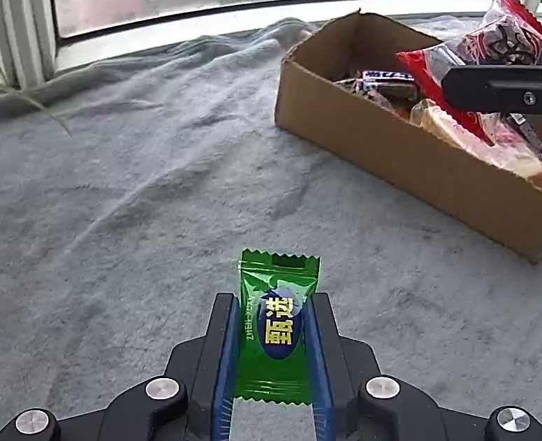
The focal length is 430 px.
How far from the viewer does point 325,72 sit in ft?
1.27

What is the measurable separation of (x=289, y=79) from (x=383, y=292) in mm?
168

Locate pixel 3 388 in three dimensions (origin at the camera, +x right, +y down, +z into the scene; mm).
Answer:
(-143, 93, 186)

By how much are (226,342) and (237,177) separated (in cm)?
22.0

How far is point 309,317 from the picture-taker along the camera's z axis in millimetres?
108

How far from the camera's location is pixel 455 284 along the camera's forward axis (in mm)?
267

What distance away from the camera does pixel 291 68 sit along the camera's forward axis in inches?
11.89

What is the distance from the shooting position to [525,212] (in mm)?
262

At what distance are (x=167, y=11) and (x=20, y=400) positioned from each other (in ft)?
1.29

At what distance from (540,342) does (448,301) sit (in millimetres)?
76

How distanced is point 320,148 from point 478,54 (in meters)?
0.19

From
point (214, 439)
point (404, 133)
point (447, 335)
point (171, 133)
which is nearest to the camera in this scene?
point (214, 439)

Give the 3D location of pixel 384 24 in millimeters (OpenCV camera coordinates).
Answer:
(117, -200, 399)

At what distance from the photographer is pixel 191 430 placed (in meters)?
0.07

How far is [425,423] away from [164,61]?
40.5cm

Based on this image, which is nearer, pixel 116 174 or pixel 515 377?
pixel 515 377

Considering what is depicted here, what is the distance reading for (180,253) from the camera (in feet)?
0.85

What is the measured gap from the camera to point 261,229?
0.28m

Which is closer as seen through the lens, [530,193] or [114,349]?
[114,349]

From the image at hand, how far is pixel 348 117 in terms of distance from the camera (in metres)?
0.30

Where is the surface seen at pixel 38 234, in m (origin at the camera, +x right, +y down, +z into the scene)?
(-0.152, 0.011, 0.253)

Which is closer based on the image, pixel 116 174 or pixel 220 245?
pixel 220 245

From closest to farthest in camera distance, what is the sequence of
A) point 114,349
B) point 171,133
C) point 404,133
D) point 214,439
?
point 214,439, point 114,349, point 404,133, point 171,133
